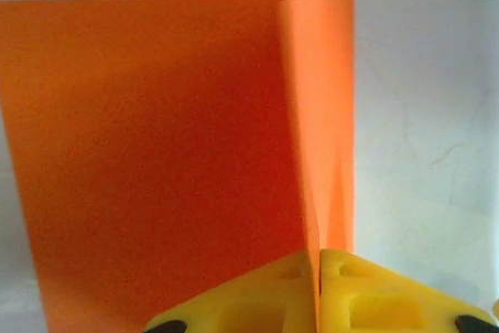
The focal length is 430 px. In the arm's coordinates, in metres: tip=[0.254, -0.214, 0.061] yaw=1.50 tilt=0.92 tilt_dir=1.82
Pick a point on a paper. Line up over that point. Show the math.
Paper: at (314, 122)
Where the gripper would land: (199, 219)
Gap right in the image ≈ 0.046 m
Gap up in the image ≈ 0.020 m
Image right, in the arm's axes = (cos(yaw), sin(yaw)) = (cos(1.50), sin(1.50)) = (0.071, 0.997)
Image up, in the arm's axes = (-sin(yaw), cos(yaw)) = (-0.997, 0.071)
Move = gap right · image right + gap up · image up = 0.046 · (0.071, 0.997) + 0.020 · (-0.997, 0.071) = (-0.017, 0.047) m
New position = tip + move = (0.254, -0.214) + (-0.017, 0.047) = (0.237, -0.167) m
Distance to move = √((-0.017)² + 0.047²) = 0.050 m
Lined up before the move (within 0.02 m)? 0.050 ≥ 0.02, so no
